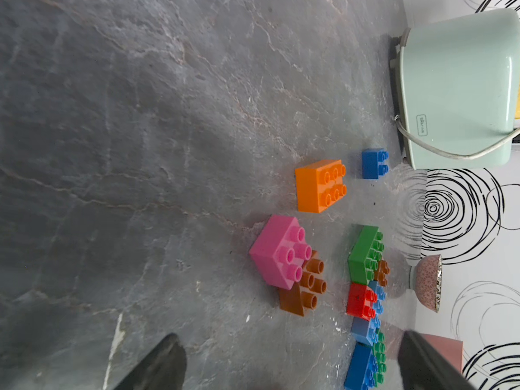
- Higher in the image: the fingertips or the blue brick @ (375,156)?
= the blue brick @ (375,156)
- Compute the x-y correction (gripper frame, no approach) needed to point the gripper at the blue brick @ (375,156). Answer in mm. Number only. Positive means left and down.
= [-103, 48]
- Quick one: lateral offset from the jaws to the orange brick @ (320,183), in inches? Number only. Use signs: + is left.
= -0.9
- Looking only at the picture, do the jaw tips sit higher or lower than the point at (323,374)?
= higher
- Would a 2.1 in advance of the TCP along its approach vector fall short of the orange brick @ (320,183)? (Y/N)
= Y
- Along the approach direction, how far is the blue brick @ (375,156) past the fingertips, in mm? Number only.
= 257
